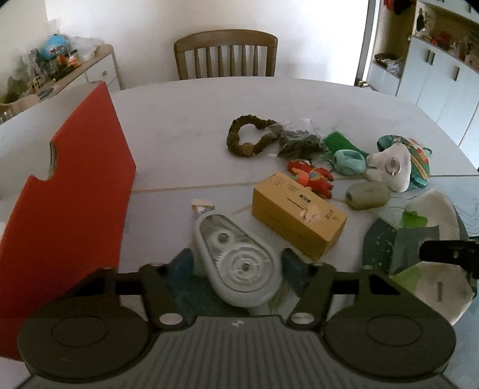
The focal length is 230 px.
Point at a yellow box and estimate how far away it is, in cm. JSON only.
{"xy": [299, 215], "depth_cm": 15.2}
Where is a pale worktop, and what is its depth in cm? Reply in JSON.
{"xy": [186, 126], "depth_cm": 28.4}
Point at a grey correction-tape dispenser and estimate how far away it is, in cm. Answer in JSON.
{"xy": [236, 260], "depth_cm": 14.0}
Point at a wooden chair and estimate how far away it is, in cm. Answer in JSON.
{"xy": [227, 38], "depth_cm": 78.0}
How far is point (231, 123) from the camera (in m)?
0.28
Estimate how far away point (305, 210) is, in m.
0.15
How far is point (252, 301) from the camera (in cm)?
12.3
